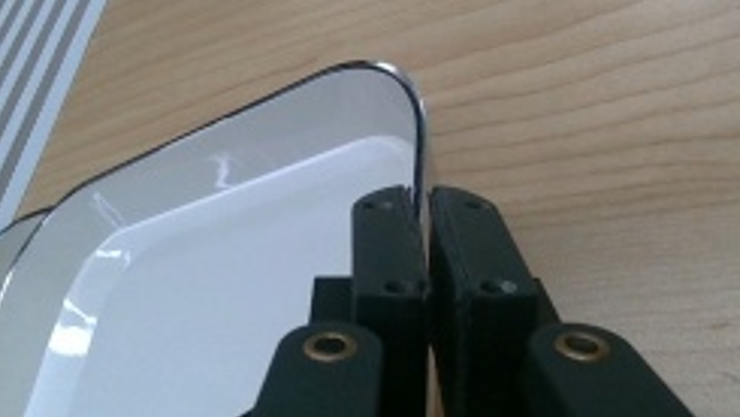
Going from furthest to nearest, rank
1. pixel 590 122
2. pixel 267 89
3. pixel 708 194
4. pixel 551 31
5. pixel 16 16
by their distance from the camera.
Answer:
pixel 16 16 > pixel 267 89 > pixel 551 31 > pixel 590 122 > pixel 708 194

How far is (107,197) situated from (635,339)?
0.536 ft

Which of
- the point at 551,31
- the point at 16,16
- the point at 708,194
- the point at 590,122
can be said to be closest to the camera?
the point at 708,194

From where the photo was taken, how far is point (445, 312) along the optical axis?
8.2 cm

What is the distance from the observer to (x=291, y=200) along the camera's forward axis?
19.4cm

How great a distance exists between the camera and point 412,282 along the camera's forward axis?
0.078 m

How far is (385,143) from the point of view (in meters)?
0.187

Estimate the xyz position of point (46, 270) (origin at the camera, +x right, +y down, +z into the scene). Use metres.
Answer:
(-0.105, 0.020, 0.212)

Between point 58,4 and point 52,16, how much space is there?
1.0cm

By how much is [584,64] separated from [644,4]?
0.025 metres

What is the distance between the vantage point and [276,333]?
0.172m

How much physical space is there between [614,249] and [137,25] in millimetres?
249

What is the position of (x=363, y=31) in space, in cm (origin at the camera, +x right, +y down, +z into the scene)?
(-0.2, -6.2, 23.0)

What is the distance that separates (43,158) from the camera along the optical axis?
28.1 centimetres

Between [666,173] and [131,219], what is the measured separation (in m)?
0.162

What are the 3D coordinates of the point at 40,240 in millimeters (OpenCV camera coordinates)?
(-106, 10, 211)

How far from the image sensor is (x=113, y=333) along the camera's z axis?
0.659 feet

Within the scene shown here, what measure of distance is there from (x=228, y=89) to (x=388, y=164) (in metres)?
0.093

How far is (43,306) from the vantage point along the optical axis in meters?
0.211

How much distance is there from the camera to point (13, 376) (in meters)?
0.201

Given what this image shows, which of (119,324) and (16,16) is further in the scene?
(16,16)

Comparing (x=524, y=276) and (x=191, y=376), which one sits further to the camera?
(x=191, y=376)
